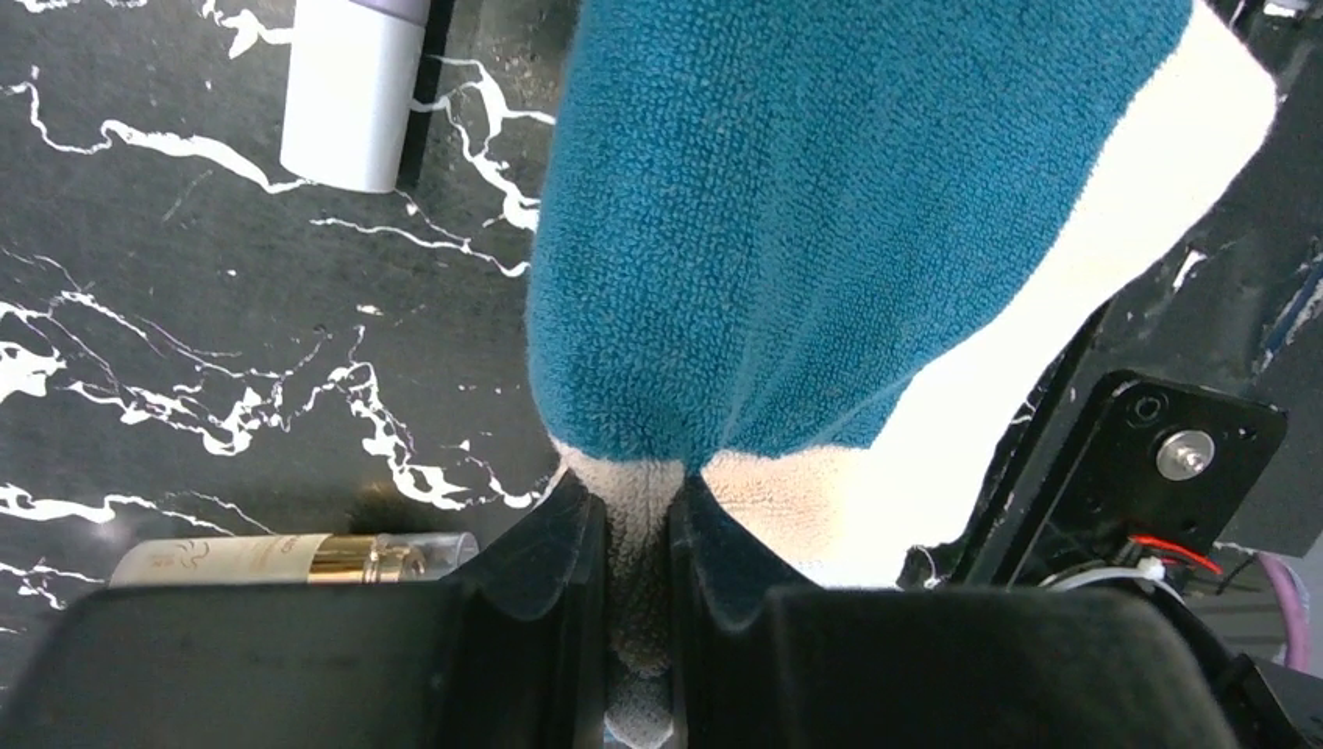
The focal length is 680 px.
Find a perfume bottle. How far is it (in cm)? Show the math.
Pixel: (356, 53)
Edges: (287, 82), (411, 98)
Size in pixels = sqrt((411 - 287)**2 + (98 - 82)**2) = 125 px
Actual size ~ 3.1 cm
Depth = focal length * actual size / size in pixels = 680 * 3.1 / 125 = 16.9 cm
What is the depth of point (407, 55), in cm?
17.4
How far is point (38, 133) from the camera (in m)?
0.199
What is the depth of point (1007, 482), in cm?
25.2
